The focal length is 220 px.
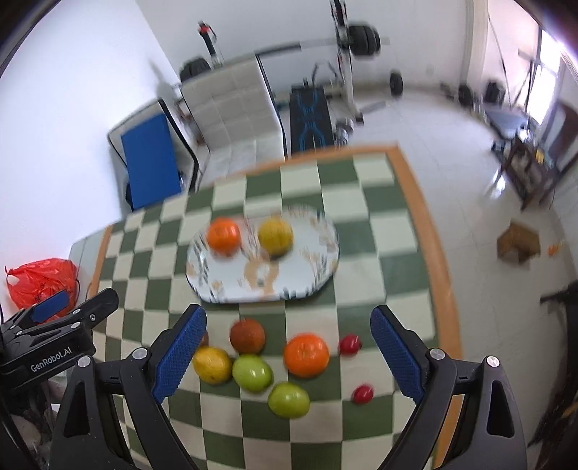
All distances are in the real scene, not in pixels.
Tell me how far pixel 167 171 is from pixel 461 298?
1565 mm

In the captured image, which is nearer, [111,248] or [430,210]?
[111,248]

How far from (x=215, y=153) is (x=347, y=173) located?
0.844m

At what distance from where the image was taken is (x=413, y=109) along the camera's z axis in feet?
4.946

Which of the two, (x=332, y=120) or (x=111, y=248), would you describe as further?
(x=332, y=120)

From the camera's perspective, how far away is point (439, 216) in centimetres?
106.7

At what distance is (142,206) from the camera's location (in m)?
0.927

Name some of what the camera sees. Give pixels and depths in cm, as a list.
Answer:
- plate (306, 278): 34.5 cm
- desk (380, 253): 34.6 cm

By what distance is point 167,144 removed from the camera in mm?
840

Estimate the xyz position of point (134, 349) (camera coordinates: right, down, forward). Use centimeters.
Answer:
(-33.4, 22.7, 36.1)

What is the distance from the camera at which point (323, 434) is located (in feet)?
0.792

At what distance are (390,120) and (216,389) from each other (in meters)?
1.965

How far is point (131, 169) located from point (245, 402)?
1.116 metres

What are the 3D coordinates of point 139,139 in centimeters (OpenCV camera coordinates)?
(-71.6, -51.1, 81.4)

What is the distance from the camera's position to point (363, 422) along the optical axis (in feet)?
0.780

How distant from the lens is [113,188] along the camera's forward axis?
89.0 cm

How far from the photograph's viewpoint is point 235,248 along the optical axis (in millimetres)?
399

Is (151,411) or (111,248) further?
(111,248)
